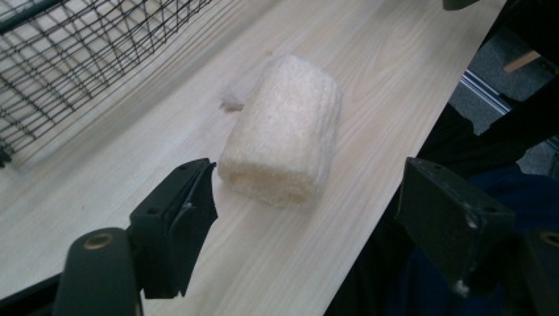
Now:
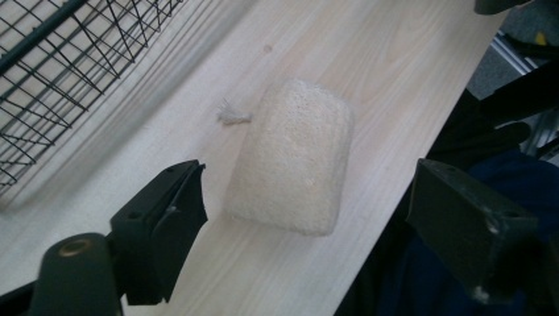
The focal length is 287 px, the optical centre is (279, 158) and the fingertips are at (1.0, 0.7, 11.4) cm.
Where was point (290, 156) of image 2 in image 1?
[281, 111]
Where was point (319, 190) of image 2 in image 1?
[307, 139]
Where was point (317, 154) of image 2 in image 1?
[305, 111]
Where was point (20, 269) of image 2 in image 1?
[22, 221]
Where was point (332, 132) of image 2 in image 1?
[320, 96]
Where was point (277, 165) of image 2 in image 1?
[269, 117]
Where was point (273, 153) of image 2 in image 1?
[266, 109]
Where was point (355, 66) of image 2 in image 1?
[346, 71]
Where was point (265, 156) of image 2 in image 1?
[259, 111]
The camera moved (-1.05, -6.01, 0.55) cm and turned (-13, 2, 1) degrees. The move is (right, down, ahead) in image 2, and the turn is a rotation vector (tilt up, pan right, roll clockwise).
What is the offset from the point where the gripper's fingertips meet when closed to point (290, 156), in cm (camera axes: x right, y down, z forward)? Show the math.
Same point in image 1: (281, 111)
Lens distortion: small
Corrected for the turn = (281, 111) rotated by (13, -2, -1) degrees = (269, 40)
Shift in y = 40 - 156 = -116 px
Pixels from centre = 40 - 158 = -118 px
Depth = (focal length · move down - pixels from centre · move ahead) / shift = (287 · (-6.01) - (-118) · 0.55) / (-116) = (-1724.87 - (-64.9)) / (-116) = -1659.97 / (-116) = 14.3 cm
Right of the camera = (x - centre x) · depth / focal length = (290 - 279) · 14.3 / 287 = 0.5 cm
Down from the camera = (y - centre y) · depth / focal length = (156 - 158) · 14.3 / 287 = -0.1 cm
From the fingertips = (right, down, depth) - fingertips = (0.5, -0.1, 14.3) - (1.0, 0.7, 11.4) = (-0.5, -0.8, 2.9) cm
Is that point where the fingertips would close? no
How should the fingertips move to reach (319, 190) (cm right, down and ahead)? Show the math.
Same point in image 1: (307, 139)
Lens distortion: small
Corrected for the turn = (307, 139) rotated by (13, -2, -1) degrees = (297, 71)
Shift in y = 71 - 190 = -119 px
Pixels from centre = 71 - 158 = -87 px
Depth = (focal length · move down - pixels from centre · move ahead) / shift = (287 · (-6.01) - (-87) · 0.55) / (-119) = (-1724.87 - (-47.85)) / (-119) = -1677.02 / (-119) = 14.1 cm
Right of the camera = (x - centre x) · depth / focal length = (319 - 279) · 14.1 / 287 = 2.0 cm
Down from the camera = (y - centre y) · depth / focal length = (190 - 158) · 14.1 / 287 = 1.6 cm
From the fingertips = (right, down, depth) - fingertips = (2.0, 1.6, 14.1) - (1.0, 0.7, 11.4) = (1.0, 0.9, 2.7) cm
Is that point where the fingertips would close? no
